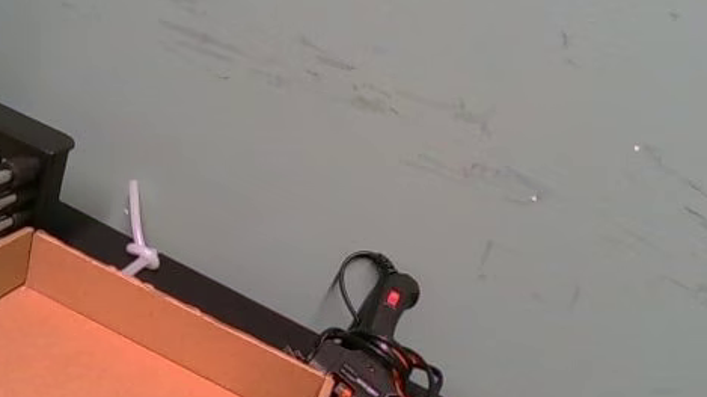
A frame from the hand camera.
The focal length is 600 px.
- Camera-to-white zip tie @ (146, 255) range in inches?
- 16.7 inches
